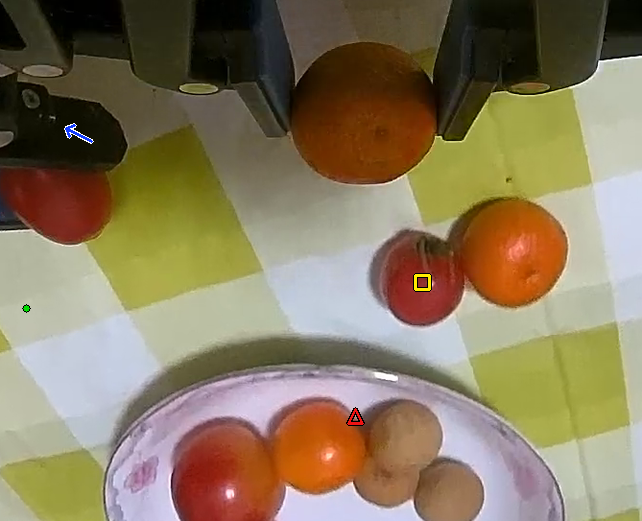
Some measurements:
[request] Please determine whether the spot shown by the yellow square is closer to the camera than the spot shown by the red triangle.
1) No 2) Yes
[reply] 2
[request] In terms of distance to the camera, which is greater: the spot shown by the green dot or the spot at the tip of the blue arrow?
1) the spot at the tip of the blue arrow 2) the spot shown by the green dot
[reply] 2
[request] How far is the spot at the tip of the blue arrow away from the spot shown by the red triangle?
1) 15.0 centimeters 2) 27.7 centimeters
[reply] 1
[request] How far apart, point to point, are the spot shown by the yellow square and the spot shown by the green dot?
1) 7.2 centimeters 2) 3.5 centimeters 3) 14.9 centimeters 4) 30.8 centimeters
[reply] 3
